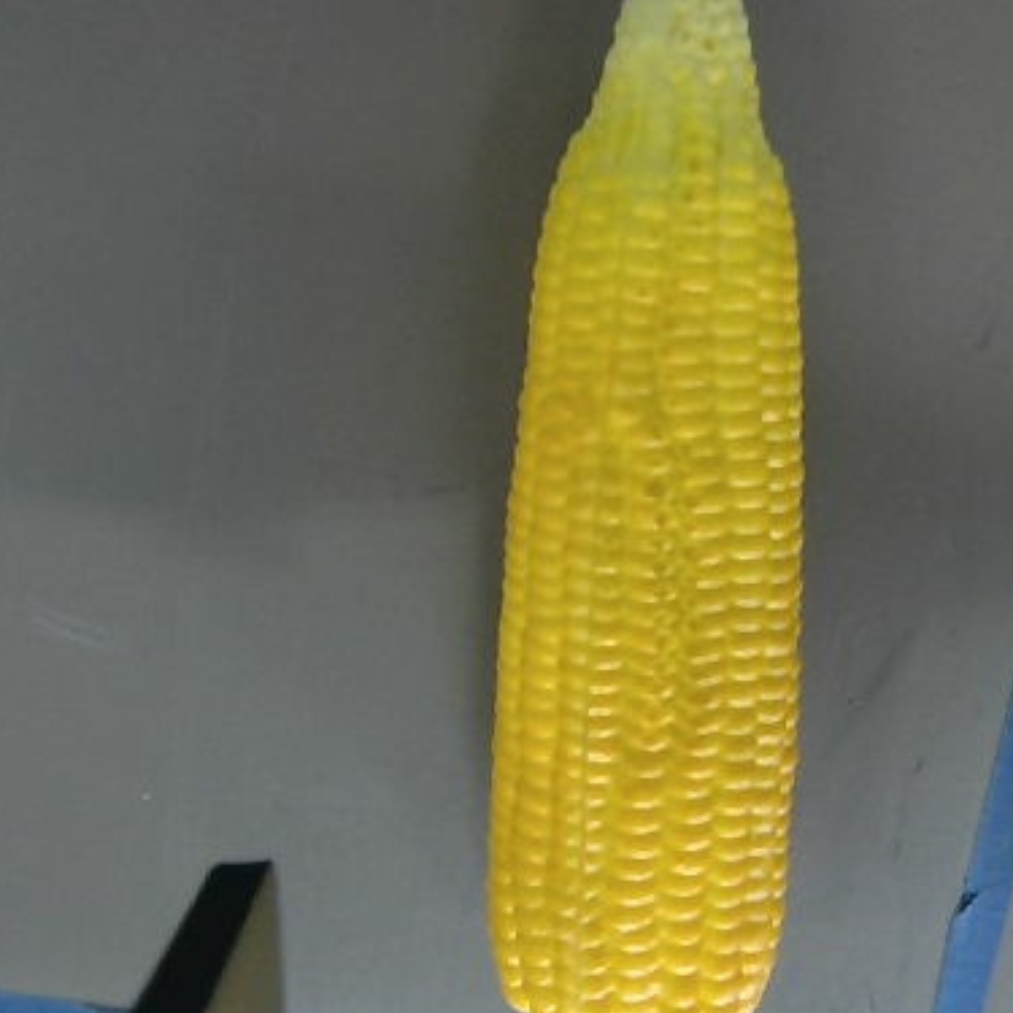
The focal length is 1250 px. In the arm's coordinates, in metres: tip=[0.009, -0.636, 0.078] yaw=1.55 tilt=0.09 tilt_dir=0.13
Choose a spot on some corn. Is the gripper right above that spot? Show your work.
Corn: at (644, 749)
Going straight down, the gripper lands at: (629, 766)
Error right in the image ≈ 0.002 m
Error up in the image ≈ 0.002 m
Image right, in the arm's axes = (cos(yaw), sin(yaw)) = (cos(1.55), sin(1.55)) = (0.021, 1.000)
Image up, in the arm's axes = (-sin(yaw), cos(yaw)) = (-1.000, 0.021)
Move = error right × image right + error up × image up = 0.002 × (0.021, 1.000) + 0.002 × (-1.000, 0.021) = (-0.002, 0.002) m
Goal = tip + move = (0.009, -0.636) + (-0.002, 0.002) = (0.007, -0.634) m
Length of the move = √((-0.002)² + 0.002²) = 0.003 m
Lined up (within 0.02 m)? 0.003 < 0.02, so yes
